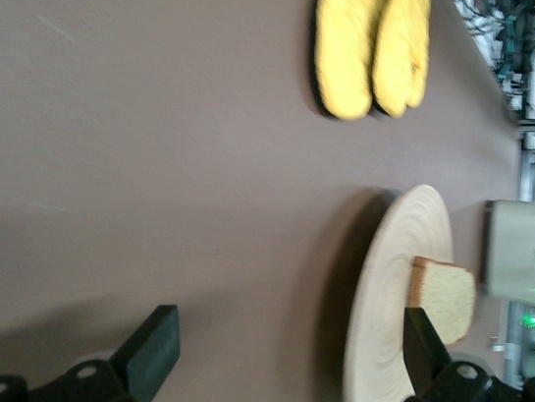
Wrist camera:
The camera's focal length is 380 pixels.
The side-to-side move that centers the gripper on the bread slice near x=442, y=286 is 0.160 m right.
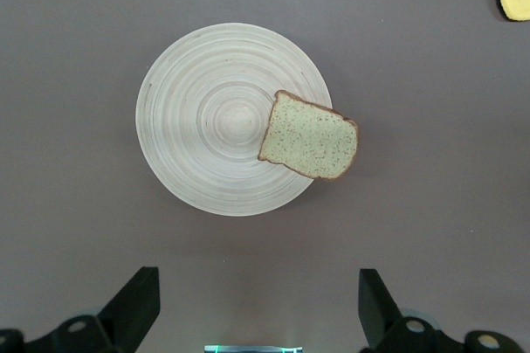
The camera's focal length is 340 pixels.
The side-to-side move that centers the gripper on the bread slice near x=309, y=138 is 0.051 m right.
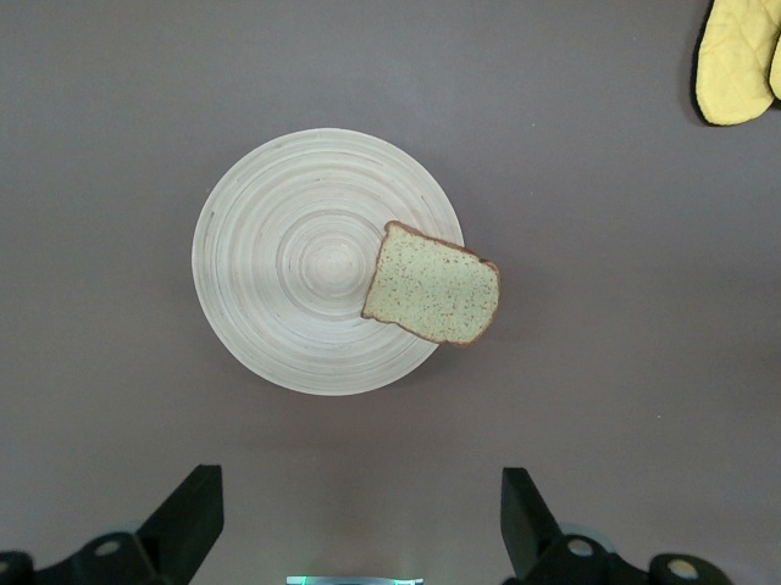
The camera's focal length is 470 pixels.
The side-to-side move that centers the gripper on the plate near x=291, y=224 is 0.108 m left.
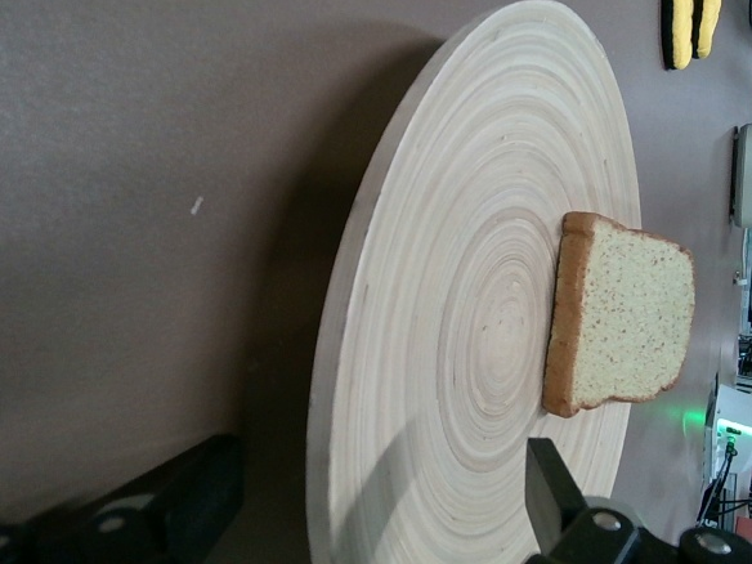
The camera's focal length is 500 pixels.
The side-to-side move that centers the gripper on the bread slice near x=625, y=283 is 0.137 m right.
